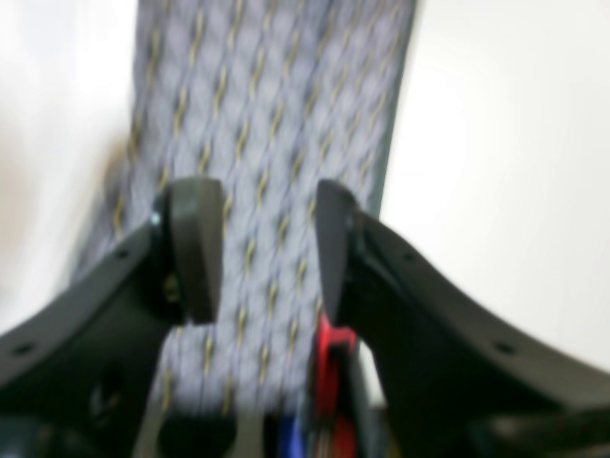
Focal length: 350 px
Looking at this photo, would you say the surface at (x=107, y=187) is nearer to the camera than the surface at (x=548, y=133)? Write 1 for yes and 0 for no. 1
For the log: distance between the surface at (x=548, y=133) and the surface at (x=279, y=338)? 0.346 m.
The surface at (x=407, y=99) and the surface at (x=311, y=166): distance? 0.099 m.
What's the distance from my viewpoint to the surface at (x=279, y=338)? 0.227 m.
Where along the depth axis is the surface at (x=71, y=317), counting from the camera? 0.058 m.
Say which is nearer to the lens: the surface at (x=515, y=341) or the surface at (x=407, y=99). The surface at (x=515, y=341).
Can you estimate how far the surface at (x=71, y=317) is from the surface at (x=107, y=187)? 0.133 m.
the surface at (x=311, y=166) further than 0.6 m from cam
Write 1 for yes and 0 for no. 0
